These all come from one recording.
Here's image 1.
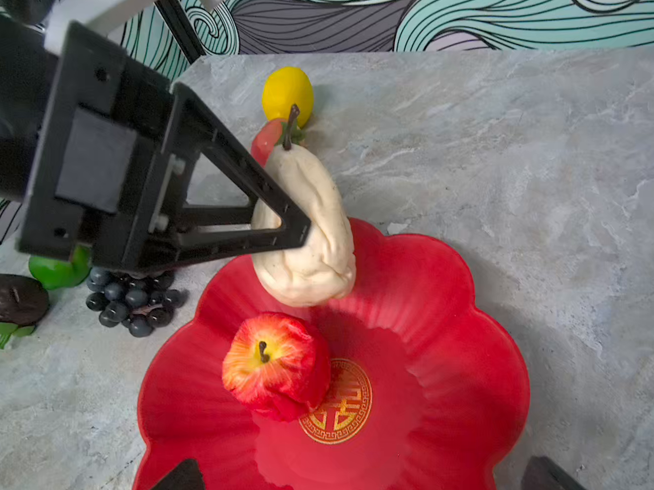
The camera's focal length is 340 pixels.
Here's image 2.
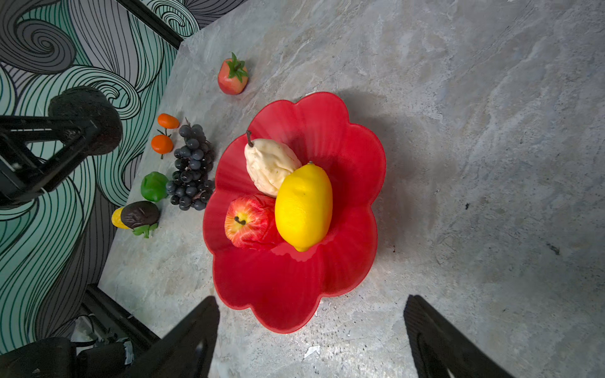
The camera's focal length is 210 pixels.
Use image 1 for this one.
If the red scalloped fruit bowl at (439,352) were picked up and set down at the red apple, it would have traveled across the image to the left.
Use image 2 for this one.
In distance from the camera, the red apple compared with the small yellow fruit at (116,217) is closer.
